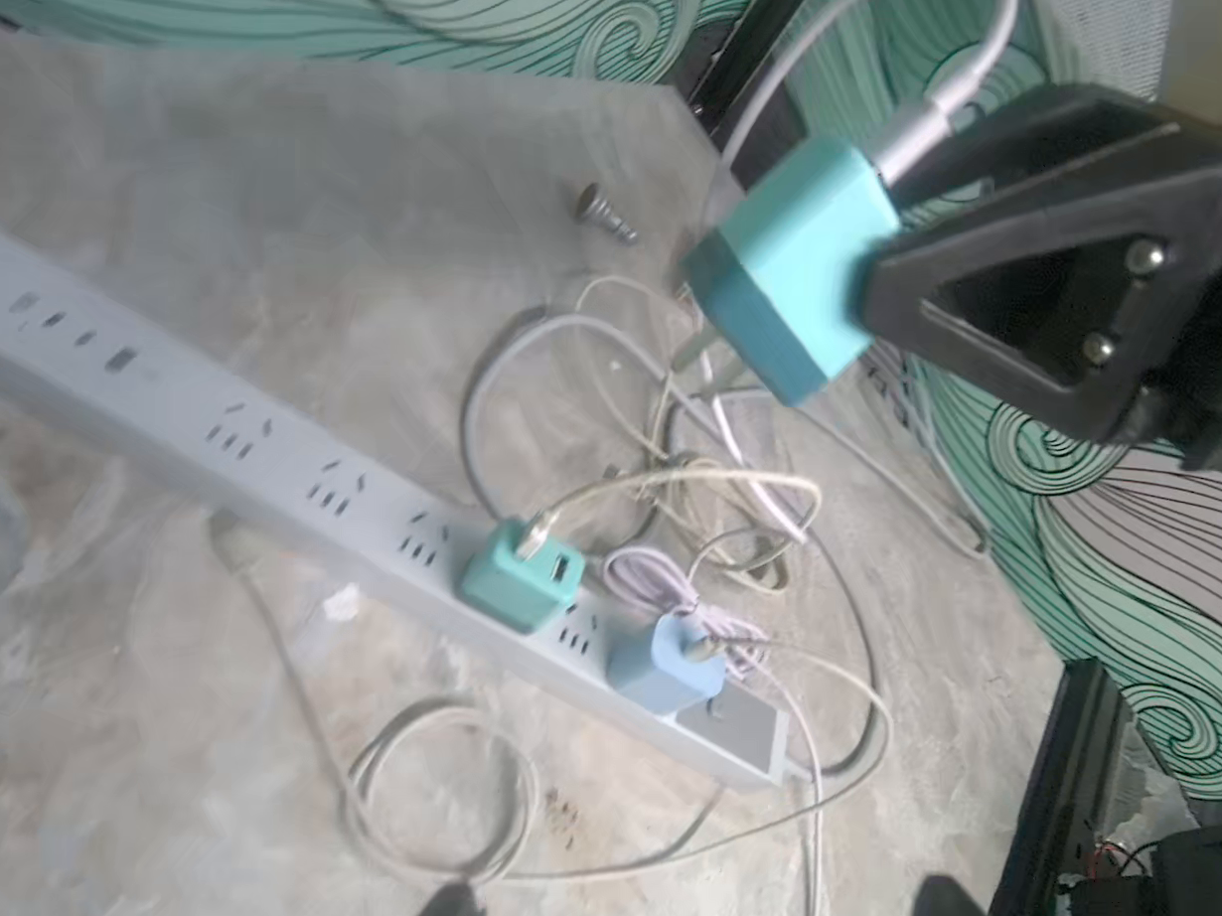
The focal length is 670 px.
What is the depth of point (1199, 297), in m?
0.154
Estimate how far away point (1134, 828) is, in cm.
62.7
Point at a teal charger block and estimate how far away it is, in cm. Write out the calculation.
Pixel: (778, 264)
Edges: (747, 197), (853, 312)
Span in pixels = √((853 − 747)² + (312 − 197)²) = 156 px
Physical span ≈ 3.4 cm
Distance = focal length × physical span ÷ span in pixels = 670 × 3.4 ÷ 156 = 14.6 cm
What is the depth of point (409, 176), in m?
0.439
